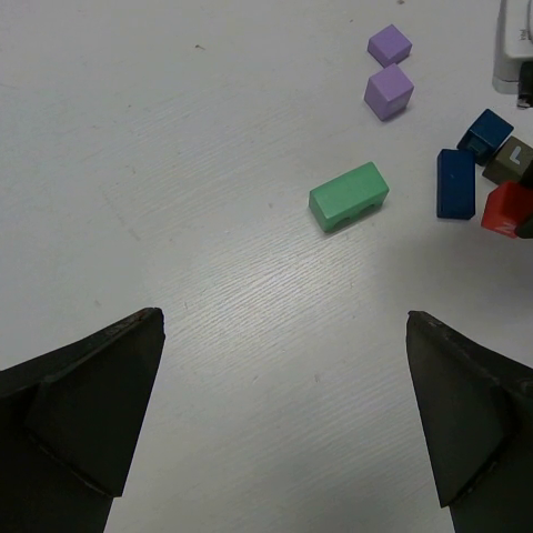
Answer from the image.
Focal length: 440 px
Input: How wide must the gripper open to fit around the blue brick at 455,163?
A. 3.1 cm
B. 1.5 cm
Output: A
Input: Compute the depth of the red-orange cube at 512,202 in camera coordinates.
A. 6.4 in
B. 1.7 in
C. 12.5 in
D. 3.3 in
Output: C
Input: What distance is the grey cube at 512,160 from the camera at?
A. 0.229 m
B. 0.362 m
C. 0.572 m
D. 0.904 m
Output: B
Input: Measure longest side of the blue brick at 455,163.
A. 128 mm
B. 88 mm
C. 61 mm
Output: C
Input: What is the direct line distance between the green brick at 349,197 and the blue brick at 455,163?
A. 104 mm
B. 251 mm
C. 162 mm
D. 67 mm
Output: A
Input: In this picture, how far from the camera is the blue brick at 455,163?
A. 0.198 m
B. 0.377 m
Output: B
